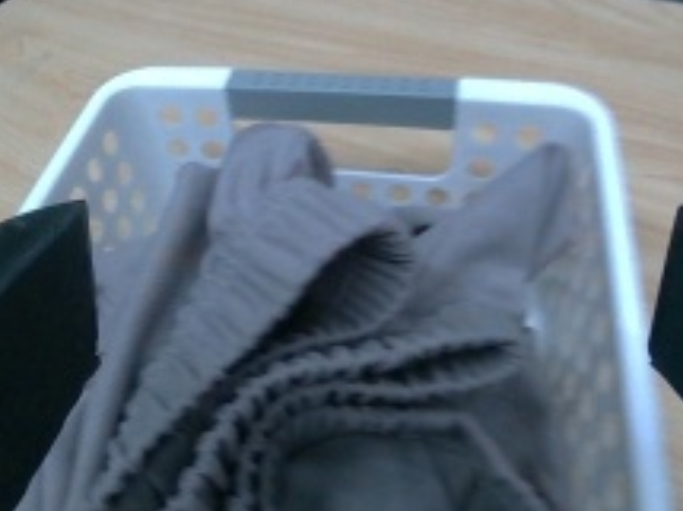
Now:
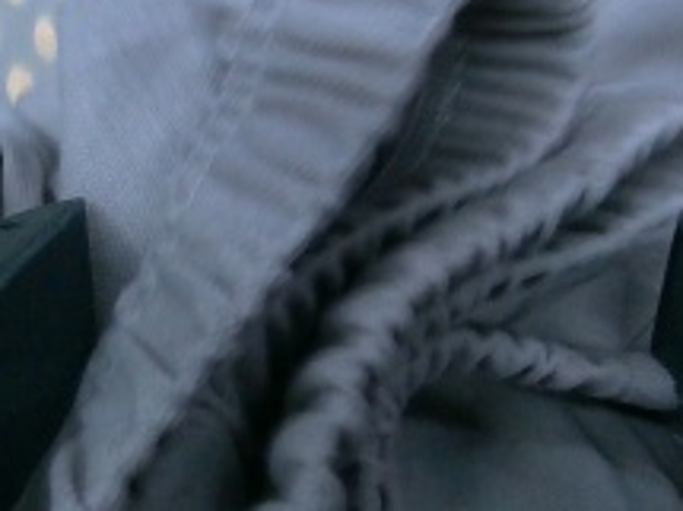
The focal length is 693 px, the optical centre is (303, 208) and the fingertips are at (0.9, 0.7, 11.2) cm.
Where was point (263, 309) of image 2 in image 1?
[213, 389]
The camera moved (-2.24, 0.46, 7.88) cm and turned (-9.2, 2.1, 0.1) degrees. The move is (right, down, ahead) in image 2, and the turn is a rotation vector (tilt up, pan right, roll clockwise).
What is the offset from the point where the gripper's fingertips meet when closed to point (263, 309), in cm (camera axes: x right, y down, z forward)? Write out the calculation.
Match in image 1: (213, 389)
Lens distortion: small
Without the rotation = (213, 389) rotated by (9.2, -2.1, -0.1) degrees = (190, 275)
Parallax in x = 190 - 263 = -73 px
Pixels from centre = 190 - 303 = -113 px
Depth = (focal length * move right - pixels from centre * move ahead) / parallax = (693 * (-2.24) - (-113) * 7.88) / (-73) = (-1552.32 - (-890.44)) / (-73) = -661.88 / (-73) = 9.1 cm
Right of the camera = (x - centre x) * depth / focal length = (263 - 303) * 9.1 / 693 = -0.5 cm
Down from the camera = (y - centre y) * depth / focal length = (309 - 208) * 9.1 / 693 = 1.3 cm
Offset = (right, down, depth) - fingertips = (-0.5, 1.3, 9.1) - (0.9, 0.7, 11.2) = (-1.4, 0.6, -2.1) cm
Between the fingers? yes
